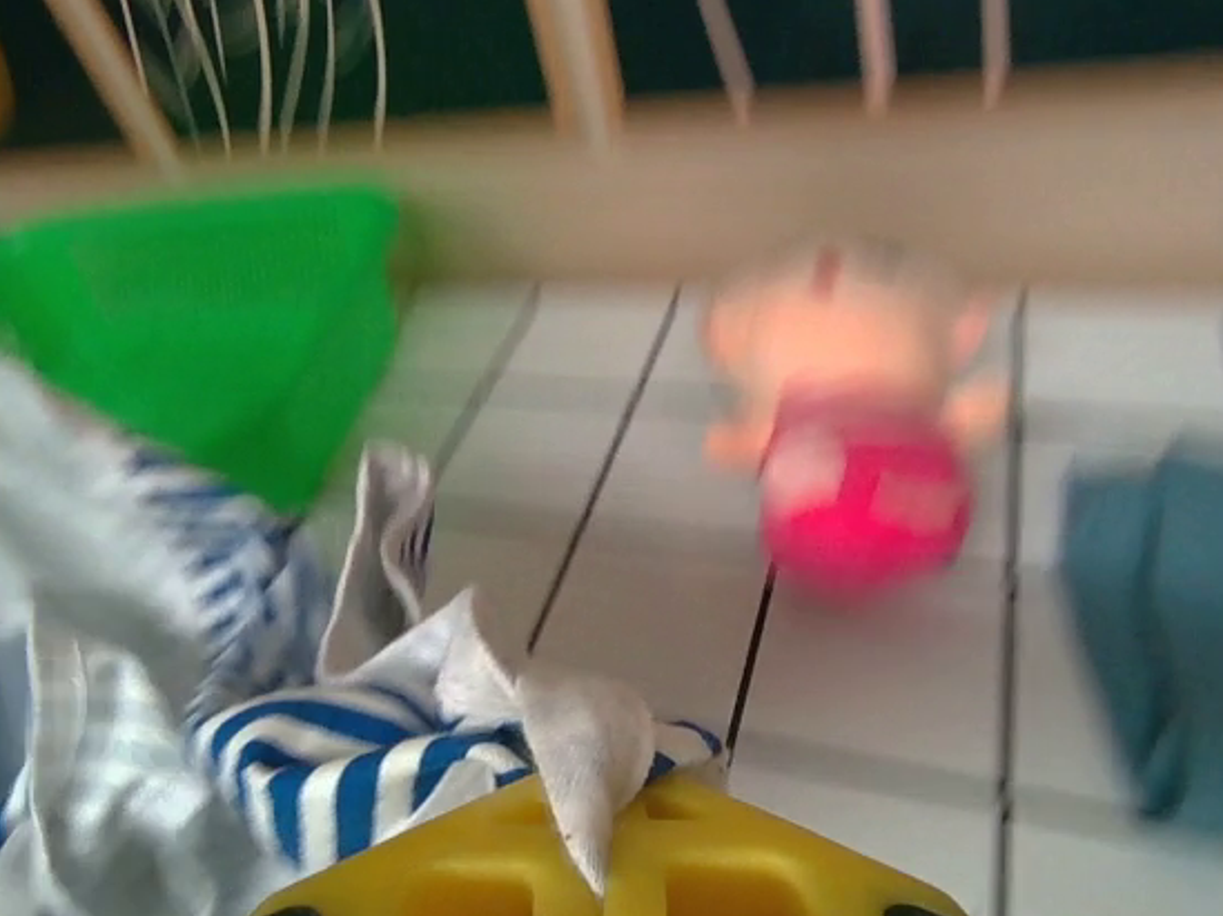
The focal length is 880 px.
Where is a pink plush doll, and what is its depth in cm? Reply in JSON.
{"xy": [847, 346], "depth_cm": 37.6}
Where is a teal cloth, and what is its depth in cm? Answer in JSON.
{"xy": [1172, 569], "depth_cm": 34.4}
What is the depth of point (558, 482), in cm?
47.5
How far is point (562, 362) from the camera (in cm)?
54.7
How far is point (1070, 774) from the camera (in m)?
0.31
